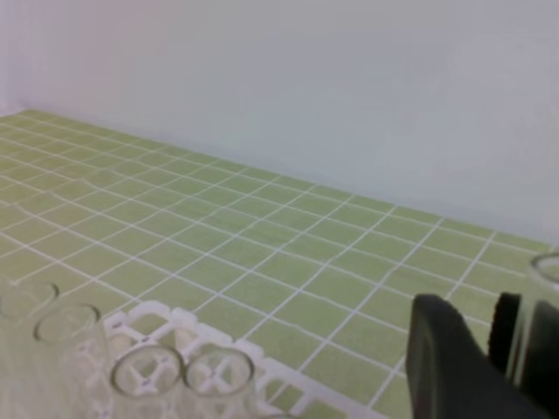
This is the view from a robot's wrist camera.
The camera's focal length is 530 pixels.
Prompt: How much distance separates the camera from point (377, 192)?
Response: 57.5 centimetres

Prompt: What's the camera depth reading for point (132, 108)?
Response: 76.1 centimetres

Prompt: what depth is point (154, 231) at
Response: 50.2 centimetres

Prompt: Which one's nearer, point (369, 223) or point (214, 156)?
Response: Point (369, 223)

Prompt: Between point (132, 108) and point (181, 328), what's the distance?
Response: 47.7 centimetres

